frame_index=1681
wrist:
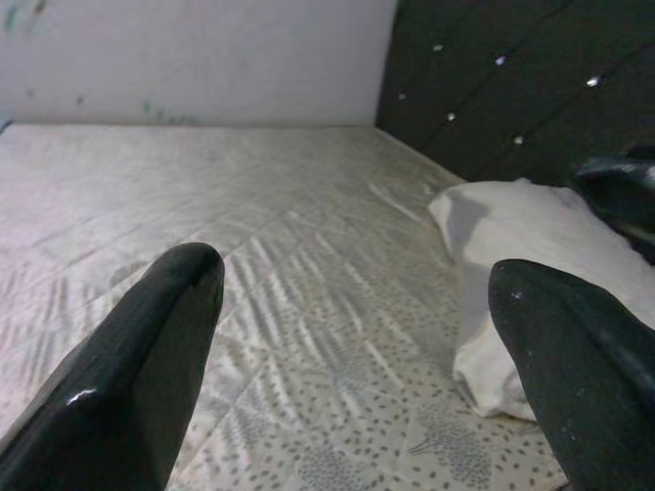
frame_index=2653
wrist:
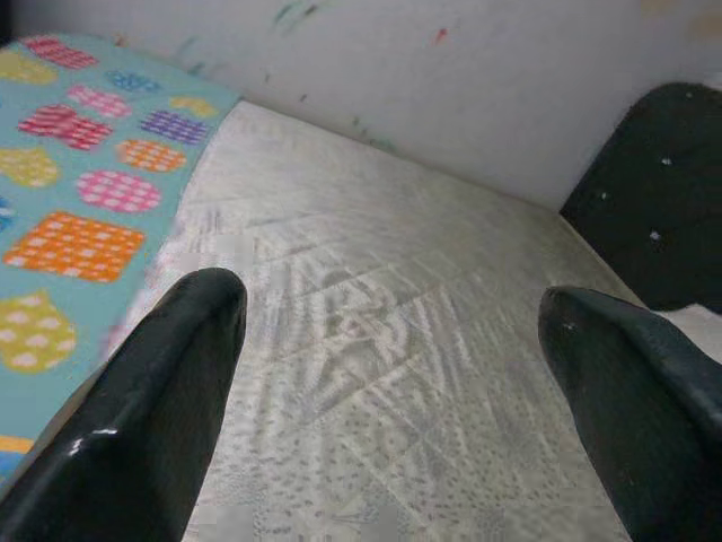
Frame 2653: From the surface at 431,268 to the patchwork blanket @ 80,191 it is 650 millimetres.
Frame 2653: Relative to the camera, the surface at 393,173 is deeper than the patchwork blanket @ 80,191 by 642 millimetres.
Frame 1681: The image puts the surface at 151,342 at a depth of 65 millimetres.
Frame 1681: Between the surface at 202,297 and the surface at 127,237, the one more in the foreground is the surface at 202,297.
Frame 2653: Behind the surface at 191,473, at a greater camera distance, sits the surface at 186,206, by 725 millimetres.
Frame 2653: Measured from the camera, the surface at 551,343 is 97 millimetres away.
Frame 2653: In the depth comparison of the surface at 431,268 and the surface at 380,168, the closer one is the surface at 431,268.
